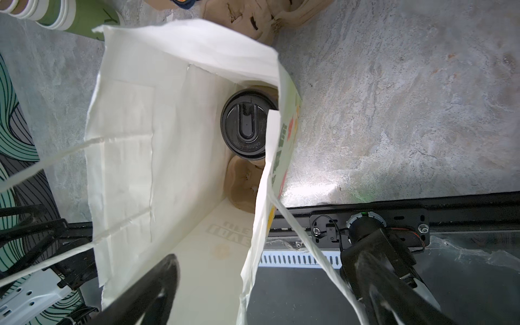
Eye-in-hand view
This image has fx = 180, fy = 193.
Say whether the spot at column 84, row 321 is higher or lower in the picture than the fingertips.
Lower.

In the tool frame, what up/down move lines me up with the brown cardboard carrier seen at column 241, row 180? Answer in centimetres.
11.0 centimetres down.

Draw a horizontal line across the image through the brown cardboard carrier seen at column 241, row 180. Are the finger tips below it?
Yes.

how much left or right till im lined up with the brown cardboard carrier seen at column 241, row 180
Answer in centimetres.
4.9 centimetres left.

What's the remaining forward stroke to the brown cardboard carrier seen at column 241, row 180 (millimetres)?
Approx. 251 millimetres.

